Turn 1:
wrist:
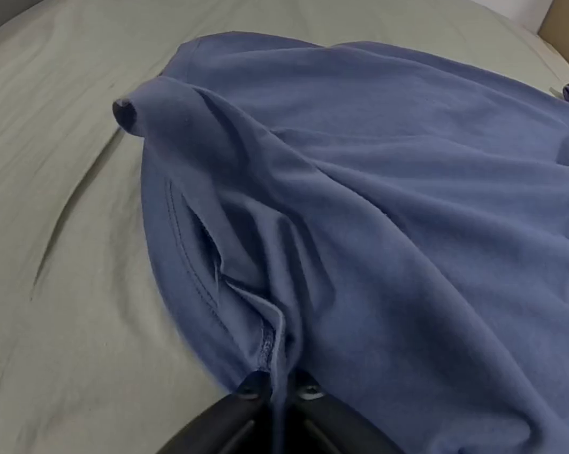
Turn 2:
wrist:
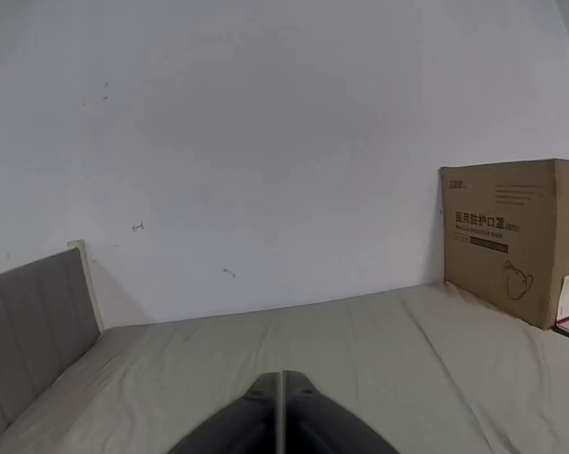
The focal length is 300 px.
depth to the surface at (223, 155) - 1.106m
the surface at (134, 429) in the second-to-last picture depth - 0.076m
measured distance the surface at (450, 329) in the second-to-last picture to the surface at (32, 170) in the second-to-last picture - 0.217m
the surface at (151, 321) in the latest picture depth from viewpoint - 1.133m
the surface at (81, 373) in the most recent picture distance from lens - 0.718m
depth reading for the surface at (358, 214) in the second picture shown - 1.183m
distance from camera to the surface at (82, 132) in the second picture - 1.029m
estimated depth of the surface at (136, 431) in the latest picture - 0.487m
